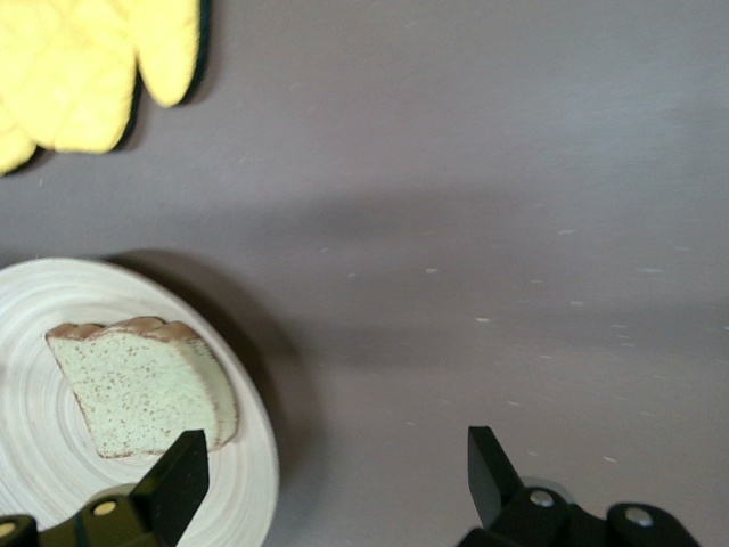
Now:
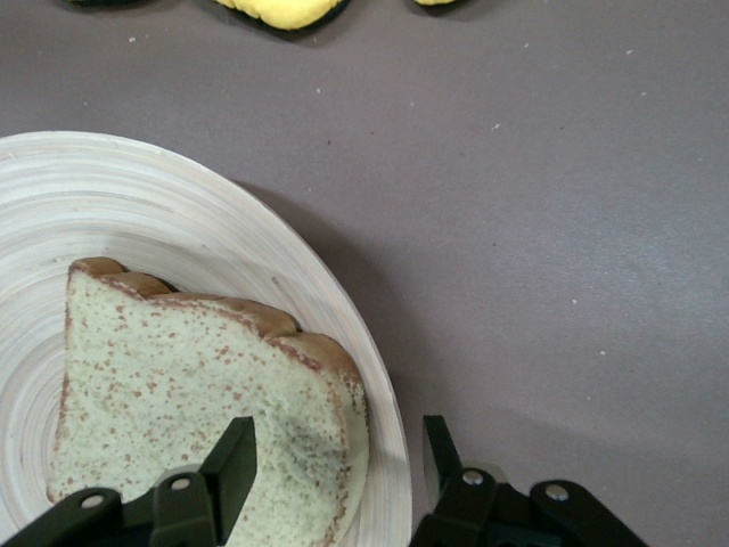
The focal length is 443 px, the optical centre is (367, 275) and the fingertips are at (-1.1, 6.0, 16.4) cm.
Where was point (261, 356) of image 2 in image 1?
[145, 345]
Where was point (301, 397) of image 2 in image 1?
[169, 357]
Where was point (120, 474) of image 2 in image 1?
[123, 431]
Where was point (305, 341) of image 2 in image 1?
[162, 329]
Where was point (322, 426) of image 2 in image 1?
[184, 368]
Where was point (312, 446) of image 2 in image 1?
[187, 379]
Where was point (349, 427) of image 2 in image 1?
[196, 363]
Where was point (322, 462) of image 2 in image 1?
[194, 388]
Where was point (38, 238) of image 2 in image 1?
[27, 326]
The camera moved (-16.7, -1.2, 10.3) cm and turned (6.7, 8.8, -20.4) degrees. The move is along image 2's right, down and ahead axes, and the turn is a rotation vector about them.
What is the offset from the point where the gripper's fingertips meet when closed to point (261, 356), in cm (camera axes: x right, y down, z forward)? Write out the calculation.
In image 1: (145, 345)
Lens distortion: small
Without the rotation = (145, 345) rotated by (-6.7, -8.8, 20.4) degrees = (27, 303)
Parallax in x = 27 − 261 = -234 px
Pixels from centre = 27 − 367 = -340 px
Depth = (focal length × move right − pixels from centre × move ahead) ÷ parallax = (443 × (-16.7) − (-340) × 10.3) ÷ (-234) = (-7398.1 − (-3502)) ÷ (-234) = -3896.1 ÷ (-234) = 16.6 cm
Right of the camera = (x − centre x) × depth ÷ focal length = (261 − 367) × 16.6 ÷ 443 = -4.0 cm
Down from the camera = (y − centre y) × depth ÷ focal length = (356 − 275) × 16.6 ÷ 443 = 3.0 cm
From the fingertips = (right, down, depth) − fingertips = (-4.0, 3.0, 16.6) − (-1.1, 6.0, 16.4) = (-2.9, -3.0, 0.2) cm
Between the fingers? no
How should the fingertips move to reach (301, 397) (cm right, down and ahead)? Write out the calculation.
In image 1: (169, 357)
Lens distortion: small
Without the rotation = (169, 357) rotated by (-6.7, -8.8, 20.4) degrees = (48, 324)
Parallax in x = 48 − 301 = -253 px
Pixels from centre = 48 − 367 = -319 px
Depth = (focal length × move right − pixels from centre × move ahead) ÷ parallax = (443 × (-16.7) − (-319) × 10.3) ÷ (-253) = (-7398.1 − (-3285.7)) ÷ (-253) = -4112.4 ÷ (-253) = 16.3 cm
Right of the camera = (x − centre x) × depth ÷ focal length = (301 − 367) × 16.3 ÷ 443 = -2.4 cm
Down from the camera = (y − centre y) × depth ÷ focal length = (397 − 275) × 16.3 ÷ 443 = 4.5 cm
From the fingertips = (right, down, depth) − fingertips = (-2.4, 4.5, 16.3) − (-1.1, 6.0, 16.4) = (-1.3, -1.5, -0.1) cm
Between the fingers? maybe
